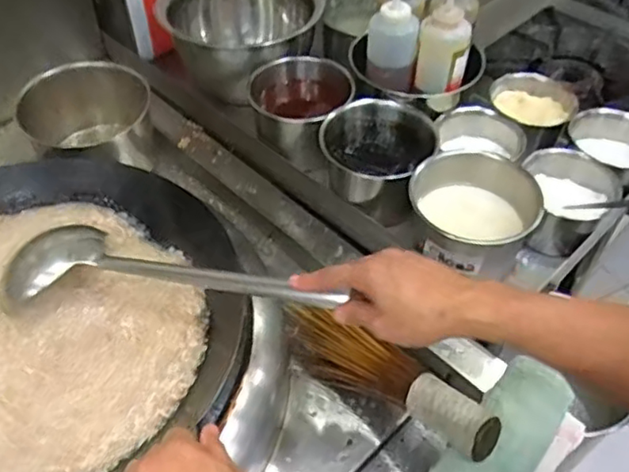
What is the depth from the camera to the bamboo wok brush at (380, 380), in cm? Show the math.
Edges: (288, 323), (500, 435)
Physical span parallel to the image plane ~ 28.0 cm
Span in the image = sqrt((500 - 288)**2 + (435 - 323)**2) = 240 px
Focal length ~ 610 px
Depth = focal length * physical span / span in the image = 610 * 28.0 / 240 = 71.2 cm
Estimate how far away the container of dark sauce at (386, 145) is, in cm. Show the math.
Edges: (330, 184), (433, 122)
Physical span parallel to the image plane ~ 16.2 cm
Span in the image = sqrt((433 - 330)**2 + (184 - 122)**2) = 120 px
Depth = focal length * physical span / span in the image = 610 * 16.2 / 120 = 82.3 cm
